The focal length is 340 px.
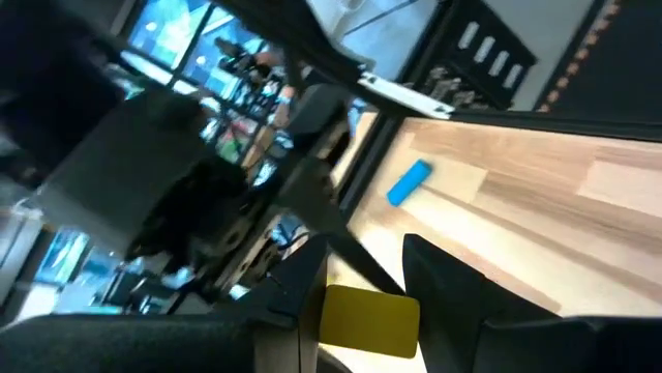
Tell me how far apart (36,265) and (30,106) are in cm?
459.2

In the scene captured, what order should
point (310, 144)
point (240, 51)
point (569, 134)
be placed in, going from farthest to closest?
point (240, 51), point (569, 134), point (310, 144)

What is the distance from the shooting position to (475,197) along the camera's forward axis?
0.38m

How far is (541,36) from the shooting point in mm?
1463

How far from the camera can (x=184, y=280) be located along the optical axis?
0.520 feet

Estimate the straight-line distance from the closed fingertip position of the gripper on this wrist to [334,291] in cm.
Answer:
2.3

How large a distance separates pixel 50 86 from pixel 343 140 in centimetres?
13.7

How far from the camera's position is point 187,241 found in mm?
153

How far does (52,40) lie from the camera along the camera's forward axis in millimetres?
130

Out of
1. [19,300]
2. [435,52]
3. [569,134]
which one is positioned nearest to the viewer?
[569,134]

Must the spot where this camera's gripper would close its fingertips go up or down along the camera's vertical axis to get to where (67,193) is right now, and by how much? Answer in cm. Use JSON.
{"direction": "up", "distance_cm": 1.8}

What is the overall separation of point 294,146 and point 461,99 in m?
0.52

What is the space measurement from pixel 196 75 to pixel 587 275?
3.42 m

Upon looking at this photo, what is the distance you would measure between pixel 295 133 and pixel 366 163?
1.400 ft

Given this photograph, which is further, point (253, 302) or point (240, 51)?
point (240, 51)

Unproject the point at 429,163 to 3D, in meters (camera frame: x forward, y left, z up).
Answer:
(0.475, -0.136, 0.038)

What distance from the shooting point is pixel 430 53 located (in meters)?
0.57

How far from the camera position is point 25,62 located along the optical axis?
0.408ft

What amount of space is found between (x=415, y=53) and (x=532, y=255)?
1.434 feet

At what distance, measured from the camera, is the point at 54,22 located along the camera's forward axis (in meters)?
0.13

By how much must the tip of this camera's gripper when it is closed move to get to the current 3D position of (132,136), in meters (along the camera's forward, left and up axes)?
(0.007, 0.080, 0.038)

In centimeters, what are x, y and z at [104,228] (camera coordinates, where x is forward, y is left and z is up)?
(11.3, 7.8, -1.3)

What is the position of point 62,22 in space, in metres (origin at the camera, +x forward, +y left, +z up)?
(0.135, 0.111, 0.068)

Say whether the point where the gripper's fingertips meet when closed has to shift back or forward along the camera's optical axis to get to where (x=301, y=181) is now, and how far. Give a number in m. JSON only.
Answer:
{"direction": "forward", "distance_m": 0.051}

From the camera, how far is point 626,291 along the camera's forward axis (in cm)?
22.7

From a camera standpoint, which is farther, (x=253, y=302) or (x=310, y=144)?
(x=310, y=144)

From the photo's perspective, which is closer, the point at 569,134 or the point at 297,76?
the point at 569,134
